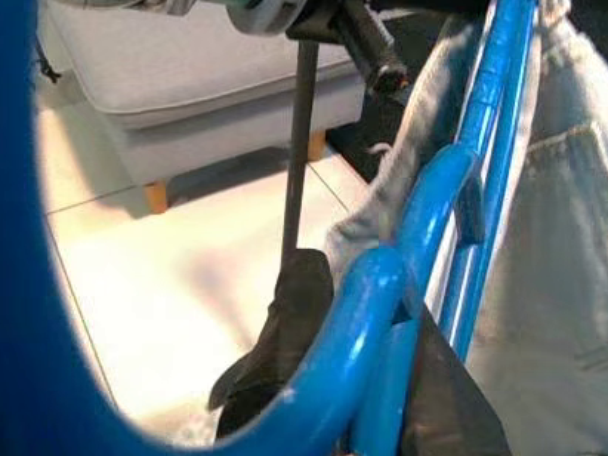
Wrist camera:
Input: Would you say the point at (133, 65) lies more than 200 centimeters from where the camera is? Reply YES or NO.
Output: NO
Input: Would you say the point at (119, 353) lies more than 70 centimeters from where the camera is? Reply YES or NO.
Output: YES
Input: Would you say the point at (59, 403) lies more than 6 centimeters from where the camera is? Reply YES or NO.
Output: YES
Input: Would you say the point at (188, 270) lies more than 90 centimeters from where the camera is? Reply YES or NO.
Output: YES
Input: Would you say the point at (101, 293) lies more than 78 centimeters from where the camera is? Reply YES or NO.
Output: YES
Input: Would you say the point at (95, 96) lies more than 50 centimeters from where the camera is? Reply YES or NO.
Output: YES
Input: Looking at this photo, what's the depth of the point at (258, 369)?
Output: Approximately 8.0 centimeters
